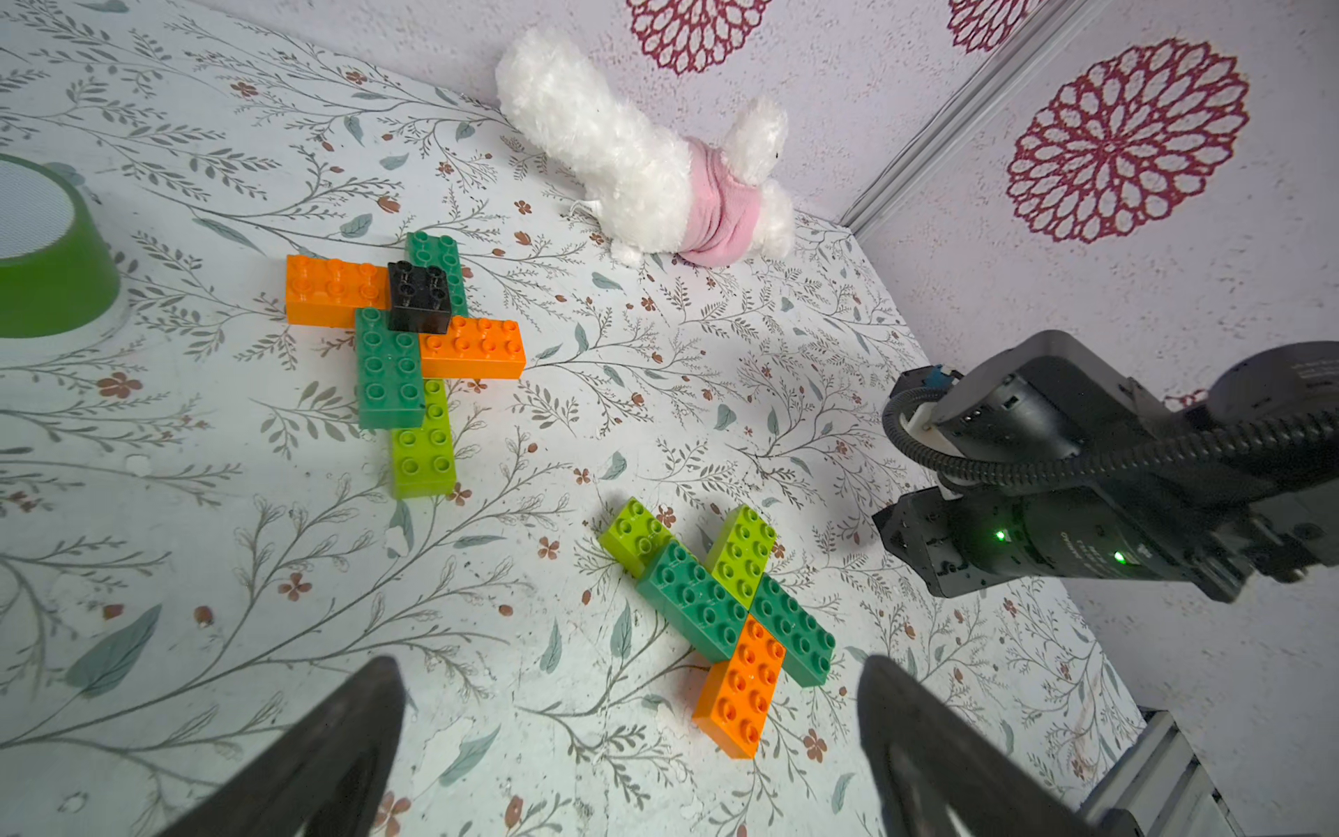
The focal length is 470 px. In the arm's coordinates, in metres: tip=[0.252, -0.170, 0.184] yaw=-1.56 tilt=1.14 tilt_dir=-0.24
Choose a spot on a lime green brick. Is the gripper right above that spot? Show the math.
Lime green brick: at (634, 538)
Going straight down, the gripper lands at: (462, 726)
Gap right in the picture ≈ 0.083 m
Gap up in the picture ≈ 0.097 m
Picture right, in the arm's axes = (cos(yaw), sin(yaw)) = (cos(-1.56), sin(-1.56)) = (0.011, -1.000)
Picture up, in the arm's axes = (-sin(yaw), cos(yaw)) = (1.000, 0.011)
Move = gap right × picture right + gap up × picture up = 0.083 × (0.011, -1.000) + 0.097 × (1.000, 0.011) = (0.098, -0.082) m
Target = tip + move = (0.252, -0.170) + (0.098, -0.082) = (0.350, -0.252) m
Distance to move = √(0.098² + (-0.082)²) = 0.128 m
Lined up (within 0.02 m)? 0.128 ≥ 0.02, so no
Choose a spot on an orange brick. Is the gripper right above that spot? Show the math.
Orange brick: at (732, 704)
Going straight down, the gripper lands at: (462, 726)
Gap right in the picture ≈ 0.134 m
Gap up in the picture ≈ 0.011 m
Picture right, in the arm's axes = (cos(yaw), sin(yaw)) = (cos(-1.56), sin(-1.56)) = (0.011, -1.000)
Picture up, in the arm's axes = (-sin(yaw), cos(yaw)) = (1.000, 0.011)
Move = gap right × picture right + gap up × picture up = 0.134 × (0.011, -1.000) + 0.011 × (1.000, 0.011) = (0.012, -0.134) m
Target = tip + move = (0.252, -0.170) + (0.012, -0.134) = (0.264, -0.304) m
Distance to move = √(0.012² + (-0.134)²) = 0.135 m
Lined up (within 0.02 m)? 0.135 ≥ 0.02, so no
